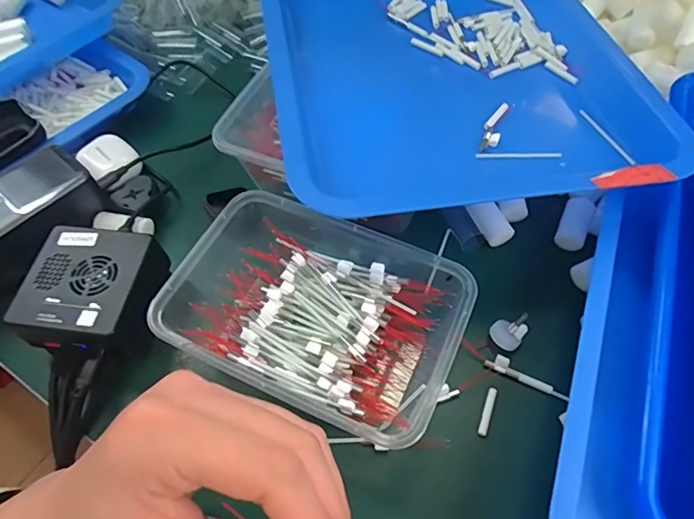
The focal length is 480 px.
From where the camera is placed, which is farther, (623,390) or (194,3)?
(194,3)

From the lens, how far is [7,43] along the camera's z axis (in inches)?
17.66

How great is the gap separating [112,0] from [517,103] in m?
0.380

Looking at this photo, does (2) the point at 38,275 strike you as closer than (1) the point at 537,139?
Yes

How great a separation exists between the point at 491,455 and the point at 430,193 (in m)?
0.167

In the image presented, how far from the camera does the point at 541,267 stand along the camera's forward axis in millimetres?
364

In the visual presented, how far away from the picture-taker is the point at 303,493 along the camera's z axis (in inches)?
5.47

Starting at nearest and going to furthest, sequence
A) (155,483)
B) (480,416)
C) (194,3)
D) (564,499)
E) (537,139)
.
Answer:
(155,483) → (564,499) → (480,416) → (537,139) → (194,3)

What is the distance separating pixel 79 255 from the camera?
318 mm

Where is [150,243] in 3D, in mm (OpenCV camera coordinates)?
(-134, -11, 326)

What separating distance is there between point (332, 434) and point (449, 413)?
7.5cm

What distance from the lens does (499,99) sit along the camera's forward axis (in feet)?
1.196

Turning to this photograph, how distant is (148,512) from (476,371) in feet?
0.757

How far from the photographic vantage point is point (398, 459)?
292 millimetres

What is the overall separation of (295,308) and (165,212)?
15.4 cm

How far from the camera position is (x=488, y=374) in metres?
0.315

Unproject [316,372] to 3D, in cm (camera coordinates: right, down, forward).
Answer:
(-1.8, 6.9, 29.0)

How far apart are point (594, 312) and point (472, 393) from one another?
90 millimetres

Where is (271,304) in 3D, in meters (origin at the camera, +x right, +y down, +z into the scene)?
(-0.049, 0.029, 0.313)

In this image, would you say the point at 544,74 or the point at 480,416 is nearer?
the point at 480,416

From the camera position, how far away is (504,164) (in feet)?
1.080

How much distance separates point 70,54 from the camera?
46.7cm

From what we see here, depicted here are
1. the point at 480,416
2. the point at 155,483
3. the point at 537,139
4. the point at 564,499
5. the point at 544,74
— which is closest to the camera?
the point at 155,483
